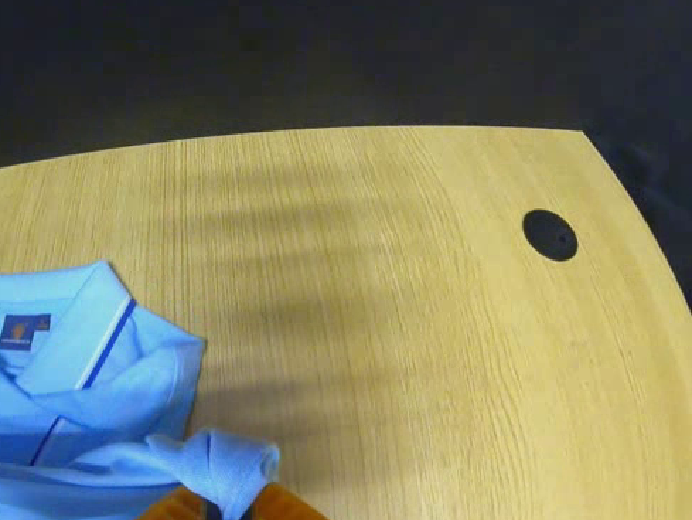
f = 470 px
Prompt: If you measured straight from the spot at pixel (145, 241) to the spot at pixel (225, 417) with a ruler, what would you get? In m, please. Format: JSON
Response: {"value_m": 0.17}

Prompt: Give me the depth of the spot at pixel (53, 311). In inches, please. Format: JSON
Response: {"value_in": 11}

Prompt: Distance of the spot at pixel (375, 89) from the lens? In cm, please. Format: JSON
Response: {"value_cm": 36}

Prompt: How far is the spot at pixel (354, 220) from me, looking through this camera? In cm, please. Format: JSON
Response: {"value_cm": 36}

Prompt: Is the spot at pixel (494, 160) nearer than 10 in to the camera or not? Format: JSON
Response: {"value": false}

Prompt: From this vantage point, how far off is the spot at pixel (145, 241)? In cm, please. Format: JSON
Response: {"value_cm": 32}

